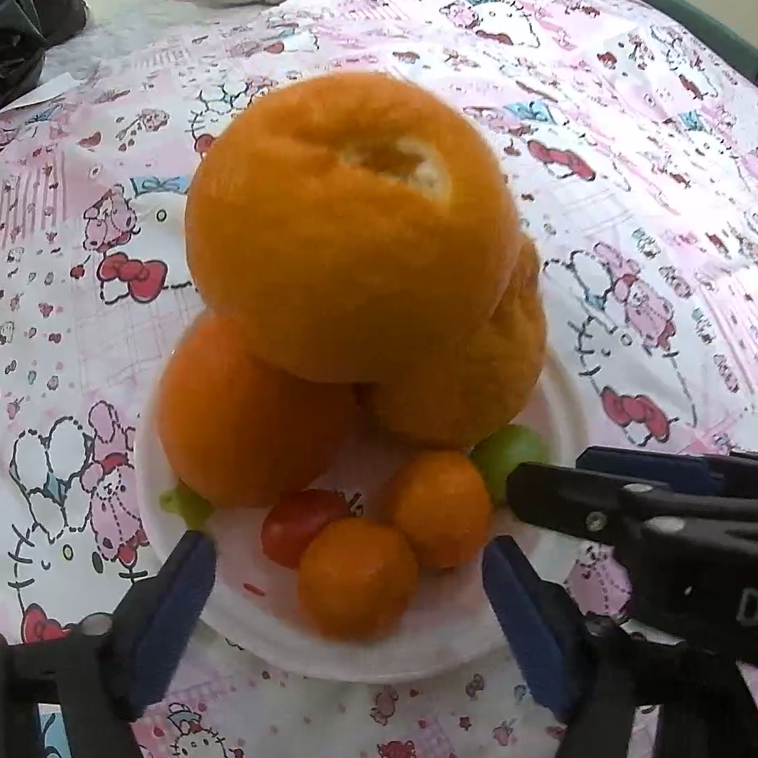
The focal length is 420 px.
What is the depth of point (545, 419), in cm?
18.2
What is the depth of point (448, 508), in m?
0.143
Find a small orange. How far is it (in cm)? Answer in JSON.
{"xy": [358, 571], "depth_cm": 12.9}
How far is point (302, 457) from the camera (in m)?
0.141
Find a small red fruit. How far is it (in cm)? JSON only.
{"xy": [300, 516], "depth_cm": 15.6}
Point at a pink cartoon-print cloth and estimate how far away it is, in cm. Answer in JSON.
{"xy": [663, 187], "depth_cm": 25.7}
